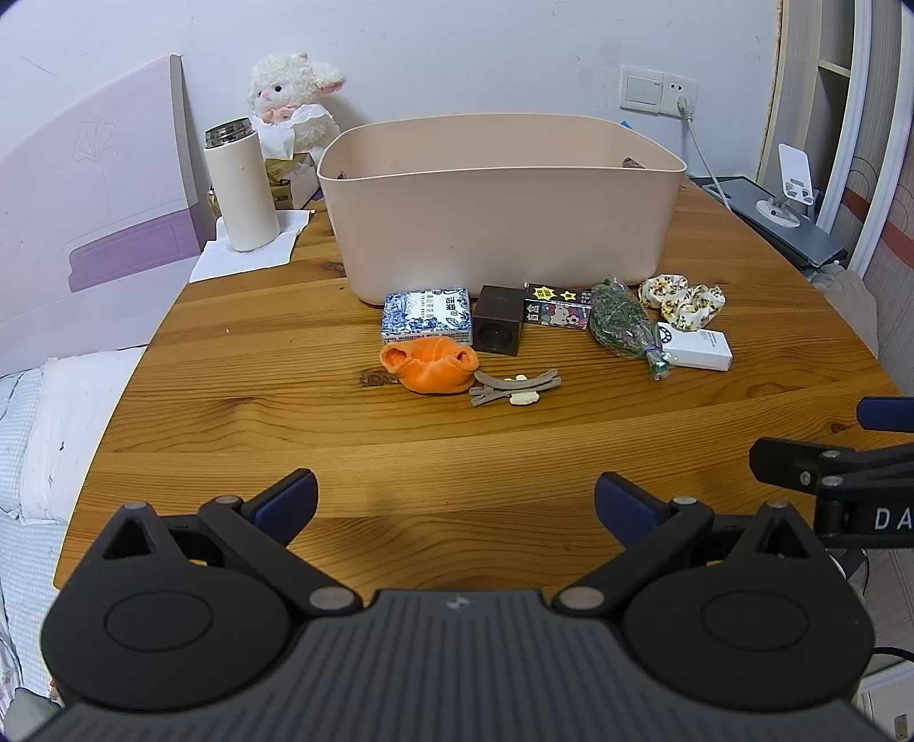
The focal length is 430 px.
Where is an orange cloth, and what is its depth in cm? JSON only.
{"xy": [436, 364], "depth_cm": 26.7}
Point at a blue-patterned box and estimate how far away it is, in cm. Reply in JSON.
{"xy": [411, 315], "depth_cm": 30.5}
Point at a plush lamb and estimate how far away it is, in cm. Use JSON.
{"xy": [290, 122], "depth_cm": 50.1}
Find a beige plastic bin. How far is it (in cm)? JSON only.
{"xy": [500, 199], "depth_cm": 27.2}
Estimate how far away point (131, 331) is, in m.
0.705
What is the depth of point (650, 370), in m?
0.280
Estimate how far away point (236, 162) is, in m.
0.369
